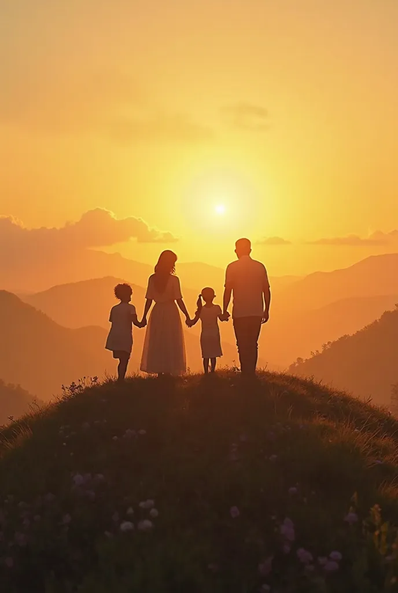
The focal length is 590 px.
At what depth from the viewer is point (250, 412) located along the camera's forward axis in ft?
34.1

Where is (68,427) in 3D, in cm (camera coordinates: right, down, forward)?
(-223, 224, 1015)

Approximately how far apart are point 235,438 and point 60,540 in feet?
10.7

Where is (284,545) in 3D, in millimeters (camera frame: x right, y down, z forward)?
(865, 2500, 5980)

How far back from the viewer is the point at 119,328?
14.7m

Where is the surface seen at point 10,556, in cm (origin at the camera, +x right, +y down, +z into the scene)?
(-198, 272, 621)

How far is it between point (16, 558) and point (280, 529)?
2795 millimetres

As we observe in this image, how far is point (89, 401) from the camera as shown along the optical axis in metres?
11.9

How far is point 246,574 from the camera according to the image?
5738 mm

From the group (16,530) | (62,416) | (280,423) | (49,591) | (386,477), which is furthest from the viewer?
(62,416)

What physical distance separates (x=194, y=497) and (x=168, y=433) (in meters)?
2.13

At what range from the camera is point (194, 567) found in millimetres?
5648

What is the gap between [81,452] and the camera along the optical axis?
8.88 m

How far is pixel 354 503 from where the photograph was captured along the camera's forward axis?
698 centimetres

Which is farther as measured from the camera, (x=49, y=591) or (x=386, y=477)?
(x=386, y=477)

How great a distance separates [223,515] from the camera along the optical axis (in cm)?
673

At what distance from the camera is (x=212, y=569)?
5.71 meters

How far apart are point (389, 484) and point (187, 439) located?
2.87 meters

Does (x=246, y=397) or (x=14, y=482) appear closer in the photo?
(x=14, y=482)

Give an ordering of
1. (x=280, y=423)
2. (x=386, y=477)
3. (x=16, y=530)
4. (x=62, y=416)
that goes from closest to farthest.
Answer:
(x=16, y=530)
(x=386, y=477)
(x=280, y=423)
(x=62, y=416)

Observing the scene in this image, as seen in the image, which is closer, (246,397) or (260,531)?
(260,531)

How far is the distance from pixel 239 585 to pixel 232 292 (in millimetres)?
9281

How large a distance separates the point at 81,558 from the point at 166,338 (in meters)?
8.39
